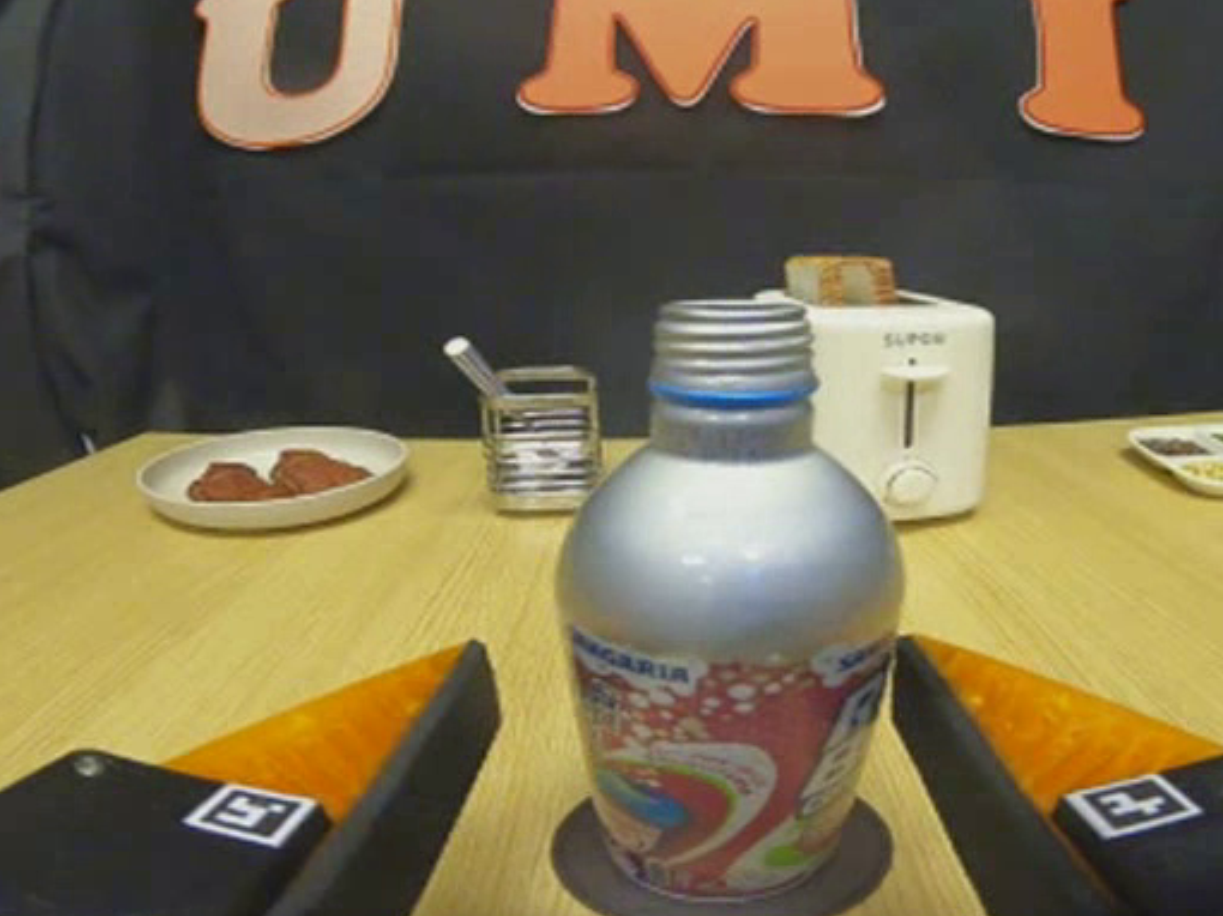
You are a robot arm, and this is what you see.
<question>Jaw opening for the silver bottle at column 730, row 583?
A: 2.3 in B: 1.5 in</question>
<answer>A</answer>
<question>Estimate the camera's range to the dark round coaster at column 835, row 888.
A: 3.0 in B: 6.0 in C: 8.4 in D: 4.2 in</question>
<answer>B</answer>
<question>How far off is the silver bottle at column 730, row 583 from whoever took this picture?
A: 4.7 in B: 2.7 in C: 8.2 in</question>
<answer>A</answer>
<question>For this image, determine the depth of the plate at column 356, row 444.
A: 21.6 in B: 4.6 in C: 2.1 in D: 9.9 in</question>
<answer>A</answer>
